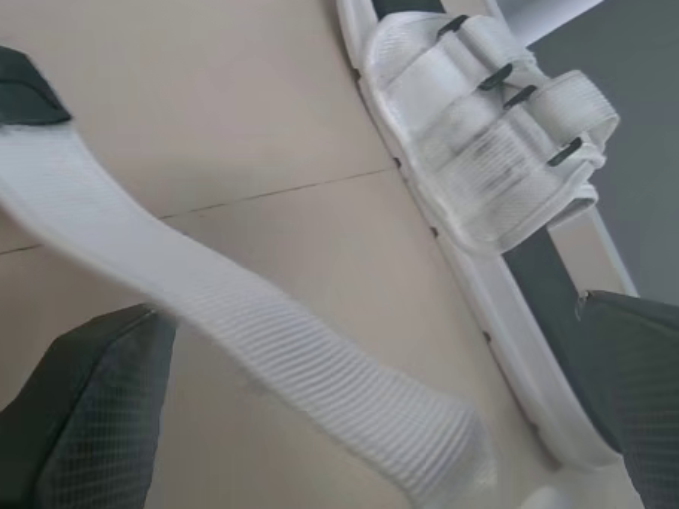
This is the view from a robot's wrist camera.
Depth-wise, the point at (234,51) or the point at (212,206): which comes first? point at (212,206)
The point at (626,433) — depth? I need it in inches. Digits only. 3.3
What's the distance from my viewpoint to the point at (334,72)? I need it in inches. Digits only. 9.2
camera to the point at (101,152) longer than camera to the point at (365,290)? No.
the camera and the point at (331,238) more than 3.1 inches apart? Yes.
